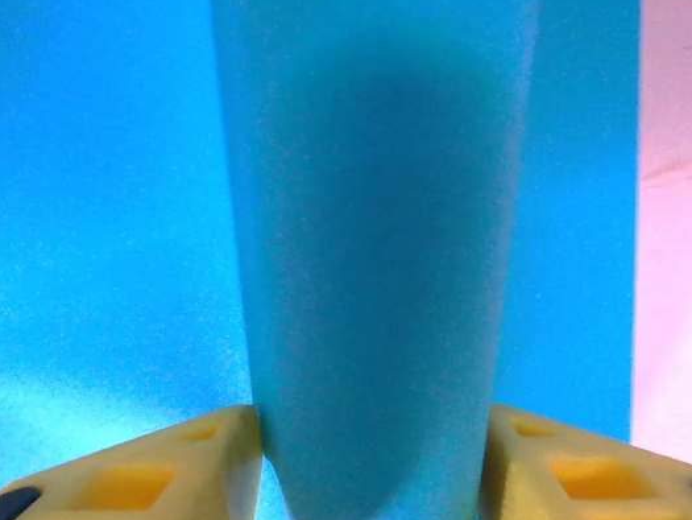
The spot at (538, 479) has a depth from the camera of 0.066 m.
Between the spot at (657, 500) and the spot at (562, 347), the one that lies farther from the camera is the spot at (562, 347).
The Euclidean distance from the spot at (538, 479) to the spot at (552, 426) measures 0.017 m.
The picture puts the spot at (579, 119) at a depth of 0.099 m.
